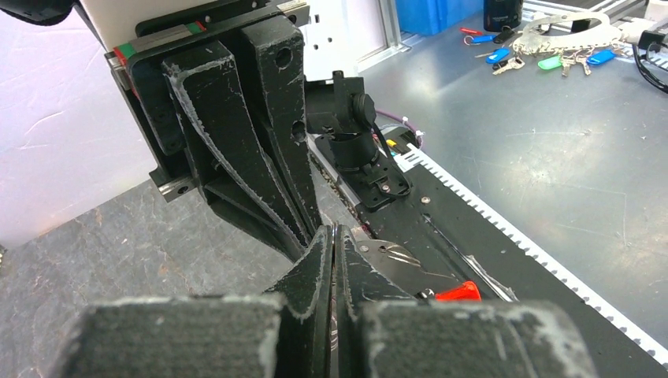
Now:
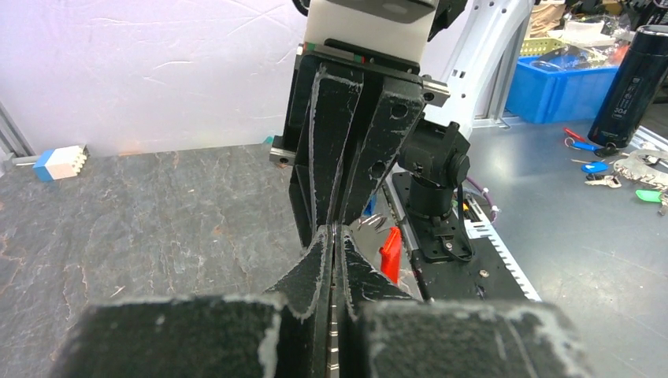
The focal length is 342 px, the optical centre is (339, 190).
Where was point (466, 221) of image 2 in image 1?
[396, 156]
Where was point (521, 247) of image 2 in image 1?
[453, 159]
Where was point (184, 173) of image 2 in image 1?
[112, 226]
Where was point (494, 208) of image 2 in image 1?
[418, 133]
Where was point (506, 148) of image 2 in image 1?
[415, 69]
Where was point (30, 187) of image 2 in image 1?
out of view
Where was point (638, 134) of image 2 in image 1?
[526, 7]
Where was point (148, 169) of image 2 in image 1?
[73, 238]
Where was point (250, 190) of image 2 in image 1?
[183, 215]
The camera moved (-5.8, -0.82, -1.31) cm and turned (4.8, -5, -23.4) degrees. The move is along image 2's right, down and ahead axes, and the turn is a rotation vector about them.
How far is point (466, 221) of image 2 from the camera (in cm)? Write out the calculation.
Match in image 1: (396, 156)
Lens distortion: small
Corrected for the turn = (396, 156) rotated by (-4.8, 5, 23.4) degrees = (429, 216)
Disparity in x = 429 − 466 = -37 px
Pixels from centre = 429 − 339 = 90 px
Depth = (focal length × move right − pixels from centre × move ahead) / disparity = (342 × (-5.8) − 90 × (-1.31)) / (-37) = (-1983.6 − (-117.9)) / (-37) = -1865.7 / (-37) = 50.4 cm
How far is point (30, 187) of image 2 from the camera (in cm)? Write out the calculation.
Match in image 1: out of view, so can't triangulate
Depth ≈ 60.4 cm
